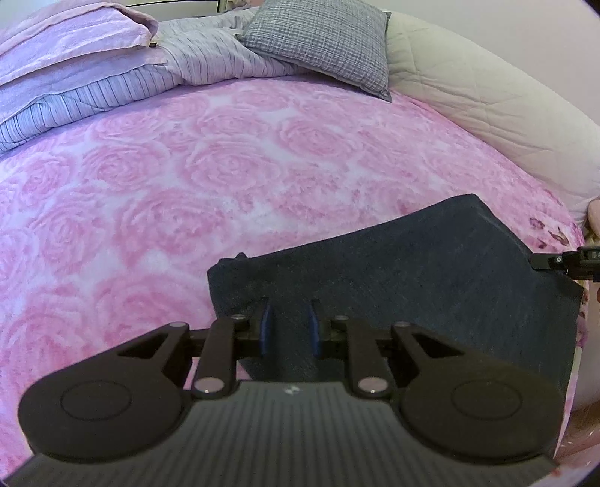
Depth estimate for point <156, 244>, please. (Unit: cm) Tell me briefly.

The distance between the lens and point <156, 244> is 23.0 cm.

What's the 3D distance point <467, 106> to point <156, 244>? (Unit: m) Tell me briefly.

The 3D distance between point <467, 106> and point <156, 244> comes to 0.794 m.

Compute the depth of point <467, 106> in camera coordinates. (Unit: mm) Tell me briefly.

From the viewpoint of this photo, point <467, 106> is 593 mm away.

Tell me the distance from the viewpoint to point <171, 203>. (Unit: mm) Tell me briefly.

The estimated depth of point <171, 203> from the camera is 270 mm.

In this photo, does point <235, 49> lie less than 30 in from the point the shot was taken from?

Yes

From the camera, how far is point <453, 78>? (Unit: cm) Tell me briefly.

From the viewpoint of this photo, point <453, 78> is 59.4 cm away.

